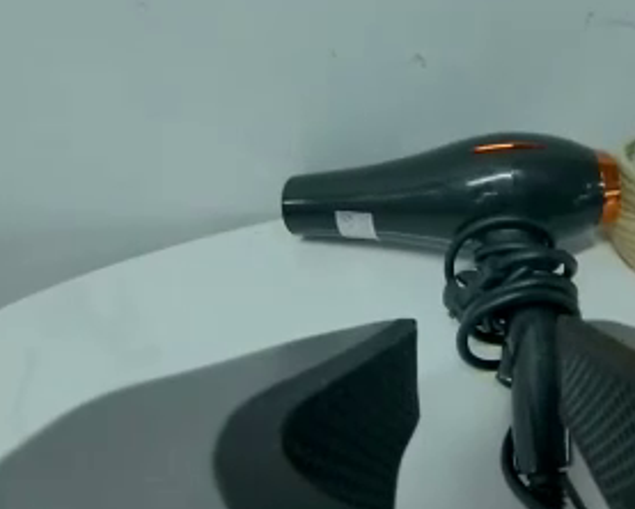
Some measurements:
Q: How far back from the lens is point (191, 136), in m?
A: 0.248 meters
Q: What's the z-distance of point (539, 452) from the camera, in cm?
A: 10.8 centimeters
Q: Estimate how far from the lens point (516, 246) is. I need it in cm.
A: 13.6 centimeters
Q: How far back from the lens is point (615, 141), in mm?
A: 263 millimeters
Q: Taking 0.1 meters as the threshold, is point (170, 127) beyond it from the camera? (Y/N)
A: Y
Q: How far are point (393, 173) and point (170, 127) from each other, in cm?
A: 15.6 centimeters
